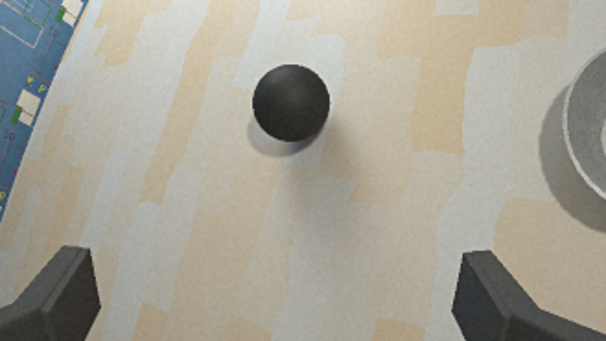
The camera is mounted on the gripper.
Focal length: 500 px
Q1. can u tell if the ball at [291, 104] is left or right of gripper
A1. Right

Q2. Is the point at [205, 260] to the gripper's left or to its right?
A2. Left

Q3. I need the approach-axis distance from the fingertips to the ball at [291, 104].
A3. About 26.9 centimetres

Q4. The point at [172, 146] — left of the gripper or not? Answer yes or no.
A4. Yes

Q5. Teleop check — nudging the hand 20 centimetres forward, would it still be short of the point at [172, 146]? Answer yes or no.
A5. Yes

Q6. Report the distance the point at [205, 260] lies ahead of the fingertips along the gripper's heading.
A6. About 28.1 centimetres

